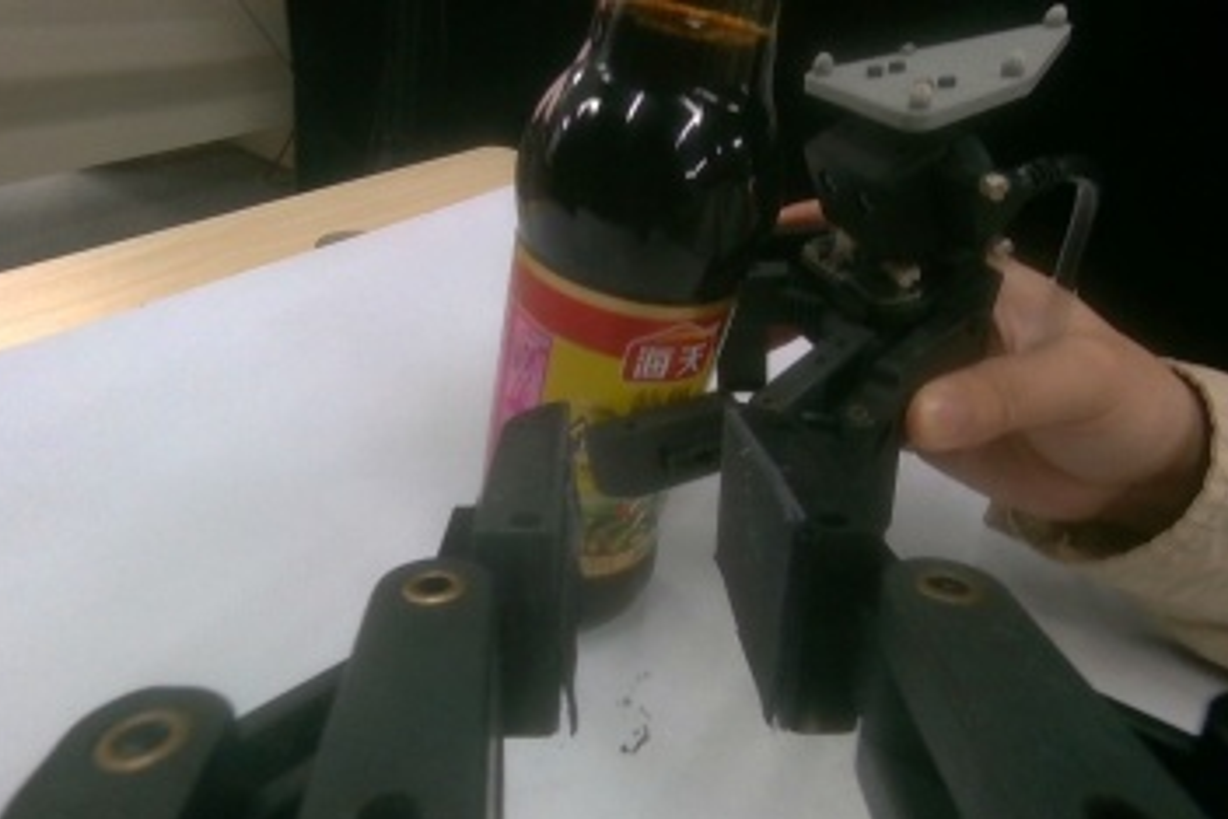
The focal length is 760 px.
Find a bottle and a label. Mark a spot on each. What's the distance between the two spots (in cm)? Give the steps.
Bottle: pixel (648, 187), depth ≈ 16.2 cm
Label: pixel (607, 355), depth ≈ 18.5 cm
Difference across the image ≈ 3.5 cm
Depth difference = 18.5 − 16.2 = 2.3 cm
Distance = √(difference across the image² + depth difference²) = √(3.5² + 2.3²) = 4.2 cm
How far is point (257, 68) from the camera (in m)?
1.61
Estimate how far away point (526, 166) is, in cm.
17.5
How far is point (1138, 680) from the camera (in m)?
0.29
